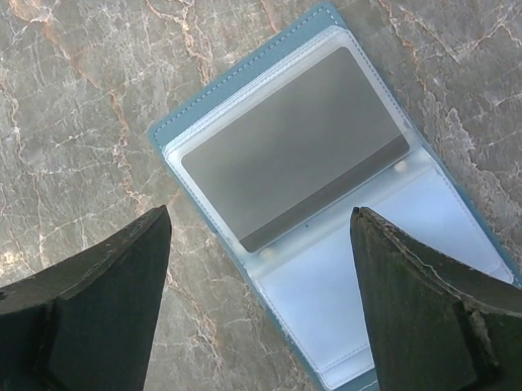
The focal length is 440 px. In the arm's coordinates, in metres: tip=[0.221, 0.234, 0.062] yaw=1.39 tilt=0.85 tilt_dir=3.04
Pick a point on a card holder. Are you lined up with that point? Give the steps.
Card holder: at (291, 145)
Where the gripper would land if lowered straight down: (269, 201)
Gap right in the image: about 0.010 m
Gap up in the image: about 0.025 m
Image right, in the arm's axes = (cos(yaw), sin(yaw)) = (cos(1.39), sin(1.39)) = (0.180, 0.984)
Image up, in the arm's axes = (-sin(yaw), cos(yaw)) = (-0.984, 0.180)
Move = gap right * image right + gap up * image up = 0.010 * (0.180, 0.984) + 0.025 * (-0.984, 0.180) = (-0.023, 0.014) m
Target = tip + move = (0.221, 0.234) + (-0.023, 0.014) = (0.198, 0.248) m
Length of the move = sqrt((-0.023)^2 + 0.014^2) = 0.027 m
Lined up (within 0.02 m)? 0.027 >= 0.02, so no
